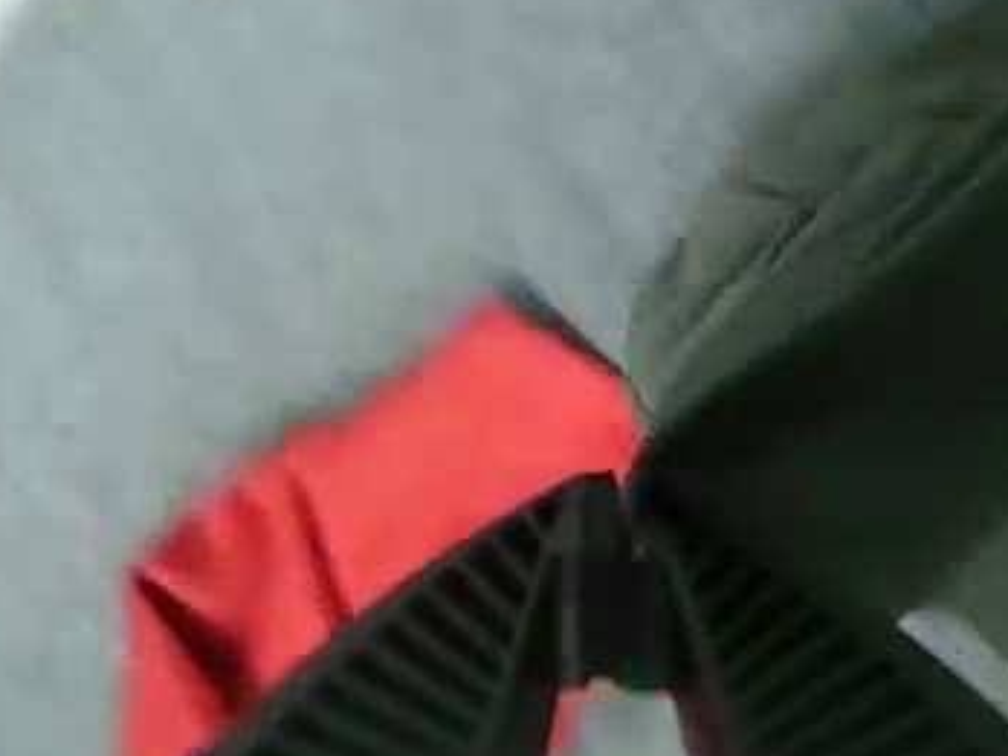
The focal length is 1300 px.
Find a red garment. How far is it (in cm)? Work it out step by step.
Pixel: (270, 592)
Edge pixels: (119, 691), (593, 354)
Span in the image = √((593 - 119)² + (691 - 354)²) = 582 px
Physical span ≈ 14.5 cm
Depth = focal length · physical span / span in the image = 1300 · 14.5 / 582 = 32.4 cm
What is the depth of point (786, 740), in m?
0.094
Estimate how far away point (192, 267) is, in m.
0.372
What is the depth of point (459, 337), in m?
0.311
